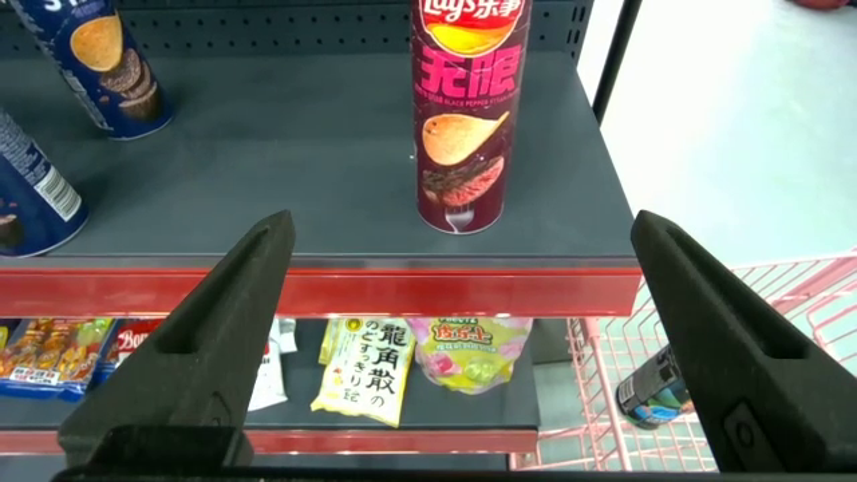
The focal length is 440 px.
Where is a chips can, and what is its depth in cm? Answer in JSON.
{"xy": [85, 39], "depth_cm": 33.7}
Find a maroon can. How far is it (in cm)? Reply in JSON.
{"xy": [469, 32], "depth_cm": 20.1}
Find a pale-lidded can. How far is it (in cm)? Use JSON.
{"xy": [43, 208], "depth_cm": 30.4}
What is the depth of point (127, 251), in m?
0.314
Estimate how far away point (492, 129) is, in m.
0.244
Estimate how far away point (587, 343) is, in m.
0.507
